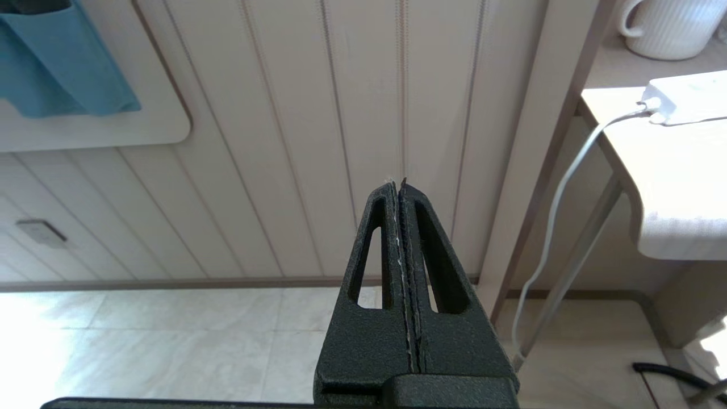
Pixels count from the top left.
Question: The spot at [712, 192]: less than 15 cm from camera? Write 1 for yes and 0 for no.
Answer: 0

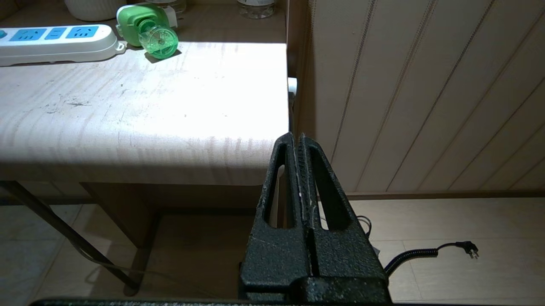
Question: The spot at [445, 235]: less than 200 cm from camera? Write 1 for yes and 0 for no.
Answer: 1

